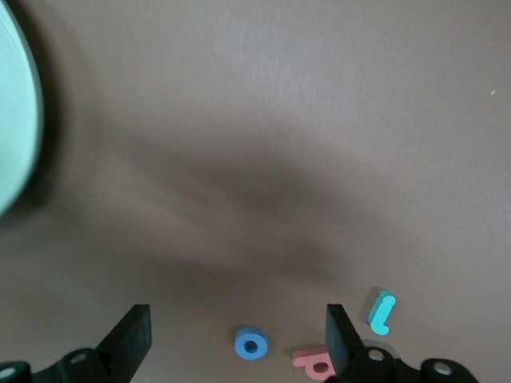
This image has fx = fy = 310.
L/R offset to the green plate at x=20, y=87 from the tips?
Left by 13.8 cm
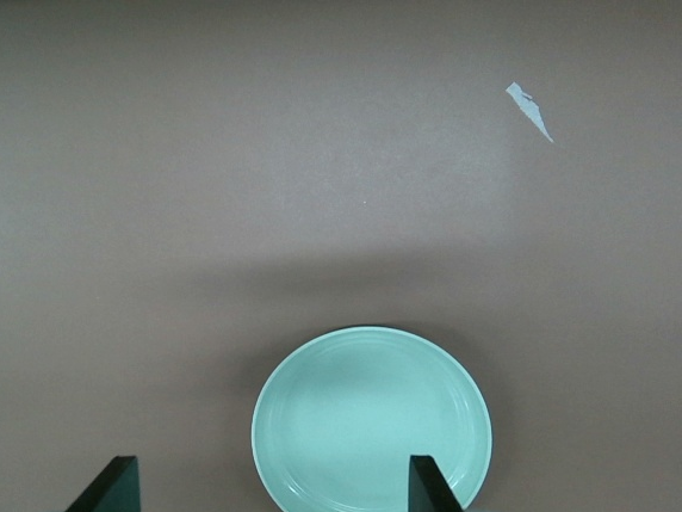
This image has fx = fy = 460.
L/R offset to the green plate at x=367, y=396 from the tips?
Right by 6.5 cm
